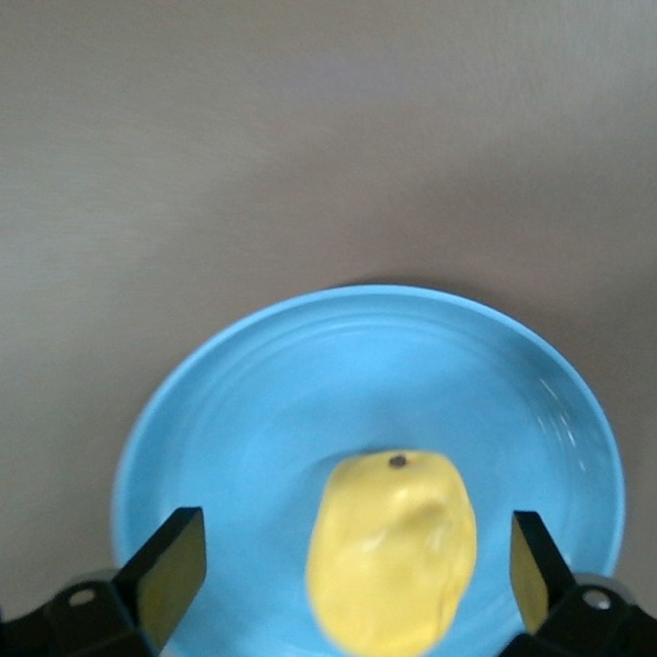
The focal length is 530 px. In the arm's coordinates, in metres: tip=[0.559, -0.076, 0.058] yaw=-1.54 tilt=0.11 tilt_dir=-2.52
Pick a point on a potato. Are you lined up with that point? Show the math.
Potato: pixel (390, 549)
Spot straight below the gripper: (362, 484)
Offset right in the picture ≈ 0.009 m
Offset up in the picture ≈ -0.017 m
Picture right, in the arm's axes = (cos(yaw), sin(yaw)) = (cos(-1.54), sin(-1.54)) = (0.031, -1.000)
Picture up, in the arm's axes = (-sin(yaw), cos(yaw)) = (1.000, 0.031)
Move = offset right × picture right + offset up × picture up = 0.009 × (0.031, -1.000) + (-0.017) × (1.000, 0.031) = (-0.017, -0.010) m
New position = tip + move = (0.559, -0.076) + (-0.017, -0.010) = (0.542, -0.086) m
Length of the move = √((-0.017)² + (-0.010)²) = 0.01972 m
Lined up (within 0.02 m)? 0.01972 < 0.02, so yes
